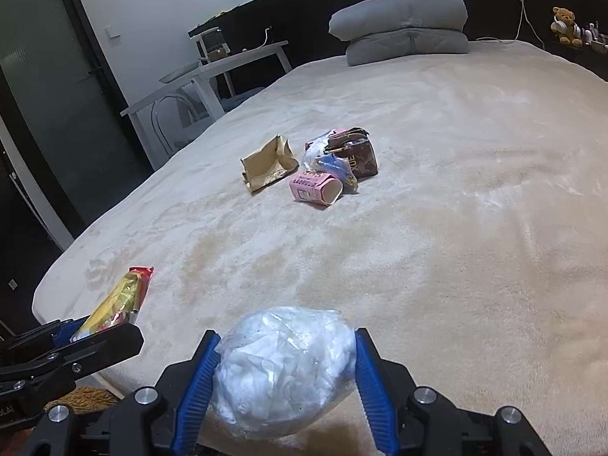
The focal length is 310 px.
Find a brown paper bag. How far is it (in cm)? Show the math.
Location: (269, 164)
Opposite edges: (258, 149), (276, 181)
Size in pixels = √((276 - 258)² + (181 - 149)²) = 37 px
Physical size ≈ 5.2 cm
Distance from the camera = focal length · physical size / size in pixels = 310 · 5.2 / 37 = 43.6 cm
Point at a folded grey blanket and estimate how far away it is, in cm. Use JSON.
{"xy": [402, 24], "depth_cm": 101.3}
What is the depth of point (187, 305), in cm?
30.3
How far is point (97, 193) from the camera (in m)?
1.37
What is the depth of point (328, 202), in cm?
32.7
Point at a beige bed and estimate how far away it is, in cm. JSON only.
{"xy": [487, 229], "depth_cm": 22.0}
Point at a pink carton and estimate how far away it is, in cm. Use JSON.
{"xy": [315, 187], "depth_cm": 32.1}
